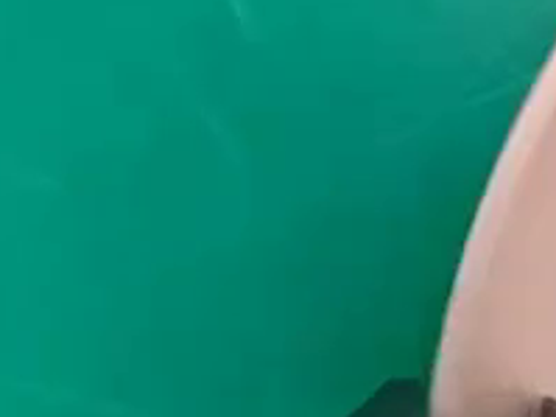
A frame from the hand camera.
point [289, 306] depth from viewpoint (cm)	11.1
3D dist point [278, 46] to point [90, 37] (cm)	2.4
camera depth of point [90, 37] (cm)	11.6
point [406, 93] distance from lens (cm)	10.8
